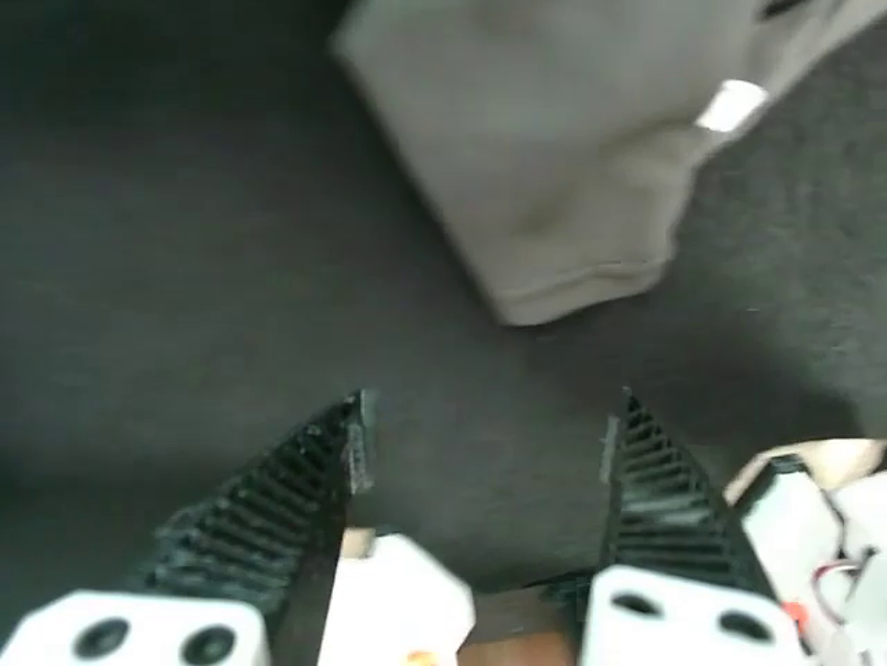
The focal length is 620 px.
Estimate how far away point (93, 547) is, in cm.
27.1
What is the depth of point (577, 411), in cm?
24.0
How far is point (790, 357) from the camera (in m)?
0.228
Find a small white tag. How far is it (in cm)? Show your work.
Position in the image: (738, 100)
Edge pixels: (714, 96), (747, 118)
Size in the image = √((747 - 714)² + (118 - 96)²) = 40 px
Physical size ≈ 1.3 cm
Distance = focal length × physical size / size in the image = 620 × 1.3 / 40 = 20.1 cm
